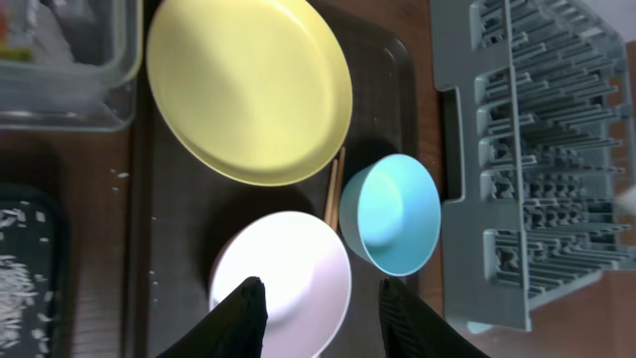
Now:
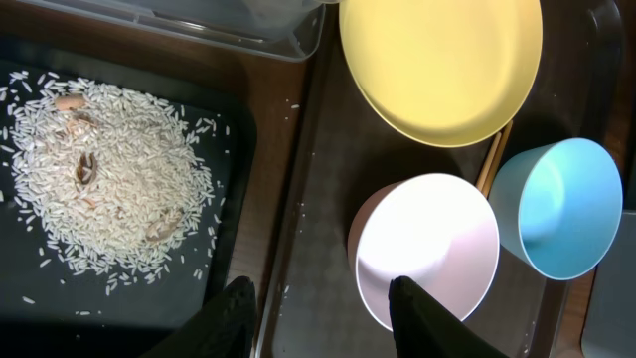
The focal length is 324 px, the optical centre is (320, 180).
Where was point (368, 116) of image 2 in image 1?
[206, 170]
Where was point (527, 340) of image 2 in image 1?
hidden
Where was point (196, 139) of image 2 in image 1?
[1, 235]
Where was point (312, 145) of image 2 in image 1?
[150, 210]
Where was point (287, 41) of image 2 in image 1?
[101, 111]
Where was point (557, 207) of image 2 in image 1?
[398, 212]
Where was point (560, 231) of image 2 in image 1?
[404, 231]
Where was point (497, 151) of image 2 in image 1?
[337, 176]
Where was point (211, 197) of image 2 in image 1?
[31, 295]
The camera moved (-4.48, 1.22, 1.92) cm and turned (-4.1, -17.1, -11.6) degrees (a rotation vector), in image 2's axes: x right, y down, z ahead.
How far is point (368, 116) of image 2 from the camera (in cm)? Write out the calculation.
Match in image 1: (206, 170)
Lens distortion: small
Without the rotation = (206, 170) rotated by (4.1, 17.1, 11.6) degrees = (312, 136)
Shift in x = 312 - 368 = -56 px
Pixels from centre = 312 - 320 = -8 px
Depth = (focal length × move right - pixels from centre × move ahead) / shift = (324 × (-4.48) - (-8) × 1.92) / (-56) = (-1451.52 - (-15.36)) / (-56) = -1436.16 / (-56) = 25.6 cm
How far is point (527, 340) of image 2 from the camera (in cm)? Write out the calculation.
Match in image 1: hidden, so can't triangulate
Depth by eye ≈ 32.8 cm
